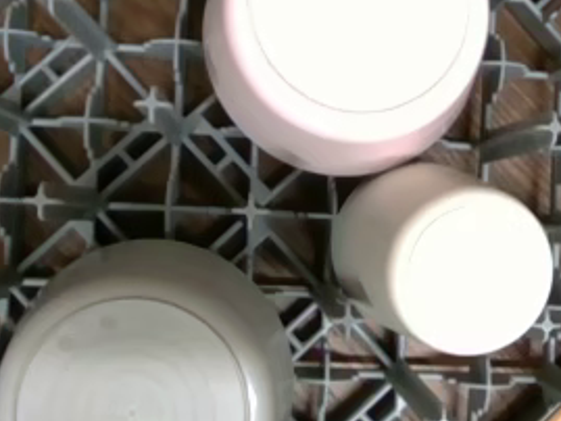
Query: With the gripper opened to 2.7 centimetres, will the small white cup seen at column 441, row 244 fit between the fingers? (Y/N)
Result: N
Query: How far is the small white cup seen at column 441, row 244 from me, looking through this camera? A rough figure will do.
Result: I'd estimate 22 centimetres.
